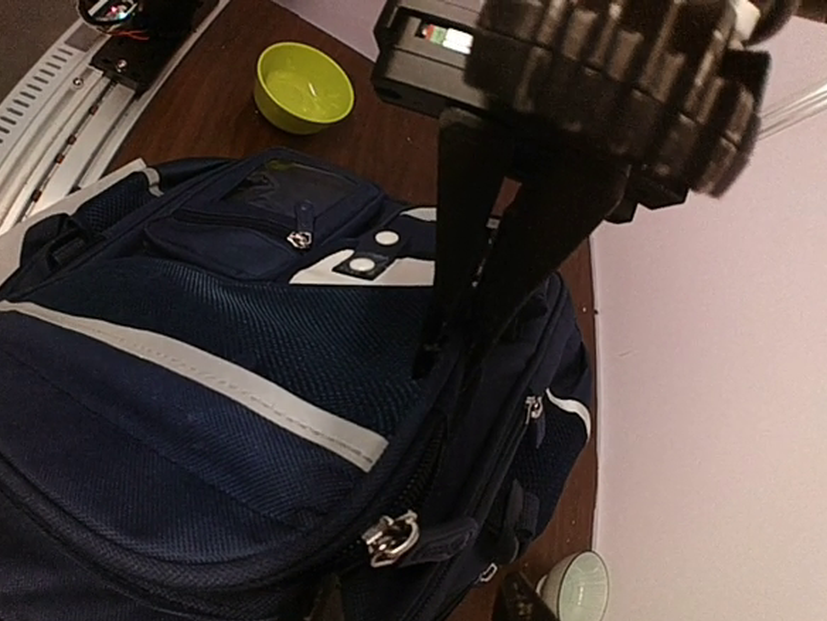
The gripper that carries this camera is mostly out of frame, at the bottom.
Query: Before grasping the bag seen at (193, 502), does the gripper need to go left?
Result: yes
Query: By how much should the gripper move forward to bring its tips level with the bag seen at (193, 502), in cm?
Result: 1.2cm
